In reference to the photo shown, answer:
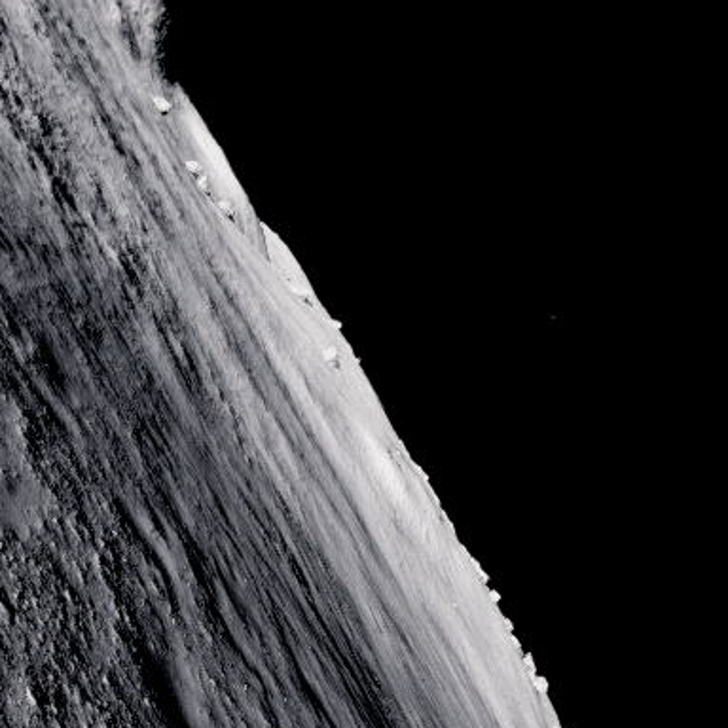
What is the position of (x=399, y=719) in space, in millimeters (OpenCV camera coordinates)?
(1028, 10743, 18786)

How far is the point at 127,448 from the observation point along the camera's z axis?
8488 millimetres

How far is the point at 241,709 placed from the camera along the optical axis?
625 cm

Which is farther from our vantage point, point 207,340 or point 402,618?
point 402,618

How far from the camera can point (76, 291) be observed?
40.9ft

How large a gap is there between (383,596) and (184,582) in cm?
3414

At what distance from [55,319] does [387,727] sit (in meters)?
12.8

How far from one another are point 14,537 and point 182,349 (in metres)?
19.0

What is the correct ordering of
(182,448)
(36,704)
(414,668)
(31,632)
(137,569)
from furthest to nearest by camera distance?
(414,668)
(182,448)
(137,569)
(31,632)
(36,704)

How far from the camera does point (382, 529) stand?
6343cm

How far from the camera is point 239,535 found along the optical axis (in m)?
12.6

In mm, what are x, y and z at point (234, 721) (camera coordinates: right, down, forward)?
(-1237, 3363, 5852)

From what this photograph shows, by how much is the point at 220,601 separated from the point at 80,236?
12706 millimetres

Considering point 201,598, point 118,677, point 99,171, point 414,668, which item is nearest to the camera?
point 118,677

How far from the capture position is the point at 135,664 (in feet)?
15.2

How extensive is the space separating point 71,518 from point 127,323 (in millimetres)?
11663

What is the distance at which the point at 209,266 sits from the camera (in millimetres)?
53054

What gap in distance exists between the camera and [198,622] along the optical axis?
6.66 m

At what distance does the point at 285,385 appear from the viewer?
57.5 m

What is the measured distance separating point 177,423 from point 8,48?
19229 mm

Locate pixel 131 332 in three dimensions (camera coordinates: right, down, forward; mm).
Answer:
(-6039, -831, 15683)

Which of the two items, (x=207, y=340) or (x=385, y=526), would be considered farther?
(x=385, y=526)

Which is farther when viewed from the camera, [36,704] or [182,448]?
[182,448]
